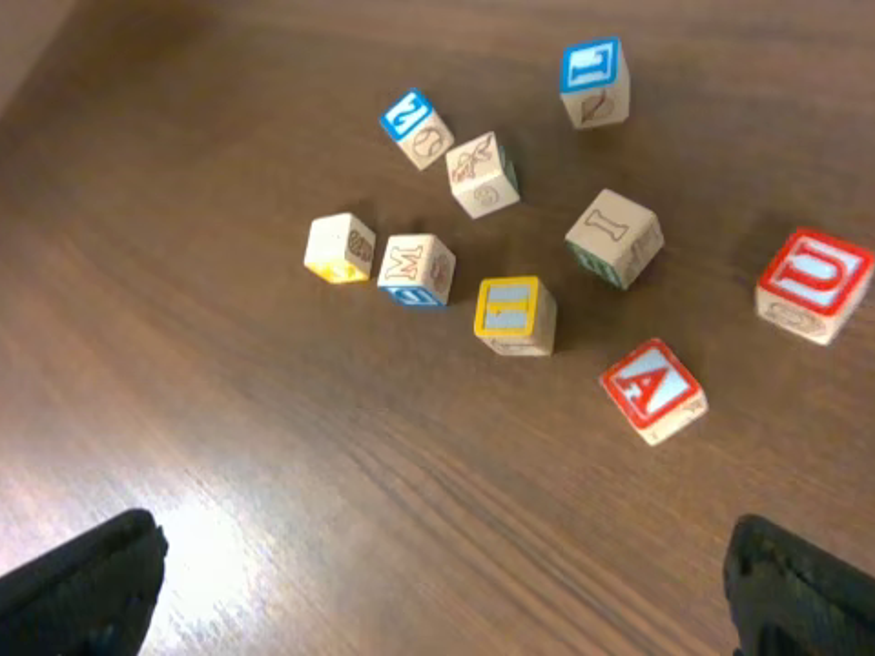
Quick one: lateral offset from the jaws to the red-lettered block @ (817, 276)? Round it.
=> Right 14 cm.
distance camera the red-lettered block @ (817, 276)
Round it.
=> 23 cm.
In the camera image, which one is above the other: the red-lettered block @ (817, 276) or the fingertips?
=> The red-lettered block @ (817, 276).
